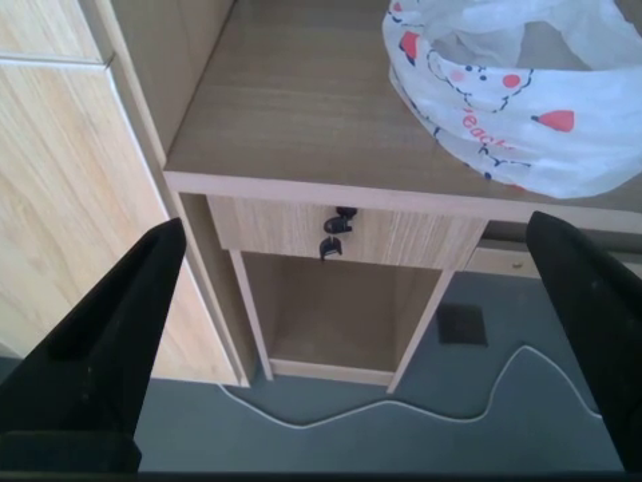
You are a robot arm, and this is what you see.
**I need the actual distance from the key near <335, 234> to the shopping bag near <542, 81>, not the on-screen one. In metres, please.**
0.247

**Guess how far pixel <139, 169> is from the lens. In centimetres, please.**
41.1

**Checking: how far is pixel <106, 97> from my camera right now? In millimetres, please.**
349

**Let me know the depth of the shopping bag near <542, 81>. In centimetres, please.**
31.7

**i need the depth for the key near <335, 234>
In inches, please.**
19.2

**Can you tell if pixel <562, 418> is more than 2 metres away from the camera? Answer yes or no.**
No

